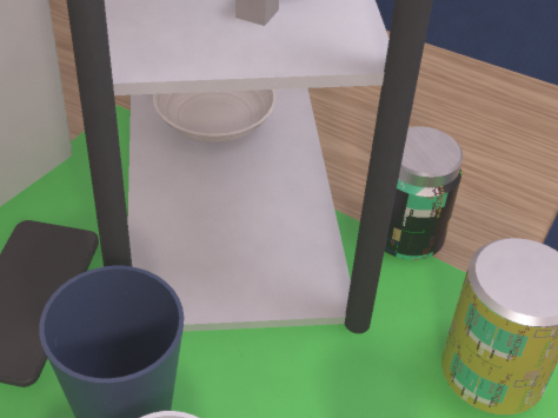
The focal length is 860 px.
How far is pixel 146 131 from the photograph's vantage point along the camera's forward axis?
81.4 cm

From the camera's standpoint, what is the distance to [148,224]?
729 mm

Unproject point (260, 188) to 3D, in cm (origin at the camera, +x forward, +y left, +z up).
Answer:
(76.6, 1.6, 1.8)

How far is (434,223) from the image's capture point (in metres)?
0.693

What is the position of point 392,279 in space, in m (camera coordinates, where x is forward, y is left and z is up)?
(0.712, -0.091, -0.057)

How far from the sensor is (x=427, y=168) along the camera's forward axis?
66.0 centimetres

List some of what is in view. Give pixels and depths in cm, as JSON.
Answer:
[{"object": "phone", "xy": [18, 303], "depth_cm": 66.5}, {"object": "can", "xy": [511, 325], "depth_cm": 55.8}, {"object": "jar", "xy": [424, 194], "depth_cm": 66.8}]

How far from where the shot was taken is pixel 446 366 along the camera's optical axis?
63.8cm

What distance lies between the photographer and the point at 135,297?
57.4cm

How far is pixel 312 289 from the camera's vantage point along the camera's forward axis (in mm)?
690

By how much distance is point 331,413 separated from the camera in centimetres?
62.3

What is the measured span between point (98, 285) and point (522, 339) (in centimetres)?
27.3
